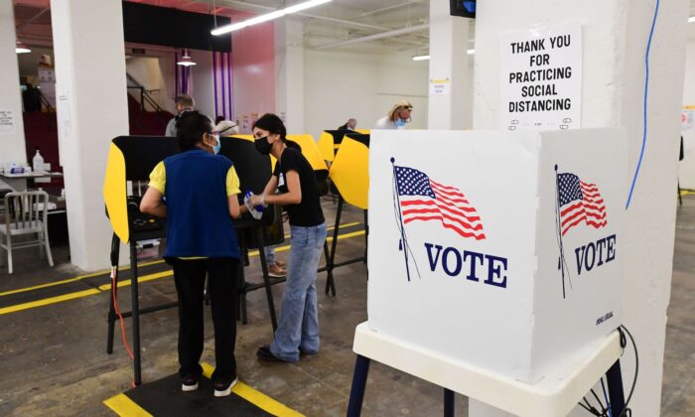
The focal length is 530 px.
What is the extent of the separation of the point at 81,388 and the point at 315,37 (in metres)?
11.6

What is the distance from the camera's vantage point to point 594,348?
119 centimetres

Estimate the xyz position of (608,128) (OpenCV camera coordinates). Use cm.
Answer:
(60, -18, 122)

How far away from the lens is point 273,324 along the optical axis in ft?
10.8

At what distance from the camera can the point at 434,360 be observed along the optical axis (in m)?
1.13

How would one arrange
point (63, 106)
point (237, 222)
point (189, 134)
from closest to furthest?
point (189, 134) → point (237, 222) → point (63, 106)

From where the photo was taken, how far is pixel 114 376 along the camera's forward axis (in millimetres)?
2836

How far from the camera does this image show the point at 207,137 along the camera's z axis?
8.18 feet

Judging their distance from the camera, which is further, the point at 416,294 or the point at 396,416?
the point at 396,416

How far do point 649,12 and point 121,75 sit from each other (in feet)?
14.4

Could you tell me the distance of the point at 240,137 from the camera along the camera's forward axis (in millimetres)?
3928

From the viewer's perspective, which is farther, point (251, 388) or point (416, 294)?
point (251, 388)

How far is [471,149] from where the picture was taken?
105cm

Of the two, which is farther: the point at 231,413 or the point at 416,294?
the point at 231,413

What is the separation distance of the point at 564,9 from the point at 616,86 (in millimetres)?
262

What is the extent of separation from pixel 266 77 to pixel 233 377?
10.9 metres

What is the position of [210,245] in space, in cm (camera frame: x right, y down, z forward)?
(-63, 17, 244)

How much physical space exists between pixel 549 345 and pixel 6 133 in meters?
7.82

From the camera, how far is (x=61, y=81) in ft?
15.5

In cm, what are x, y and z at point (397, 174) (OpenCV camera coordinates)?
(11, -8, 120)

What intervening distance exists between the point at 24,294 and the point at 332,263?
2.42 m

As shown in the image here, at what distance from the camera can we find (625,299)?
5.10 feet

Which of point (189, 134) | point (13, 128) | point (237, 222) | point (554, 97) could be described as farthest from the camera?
point (13, 128)
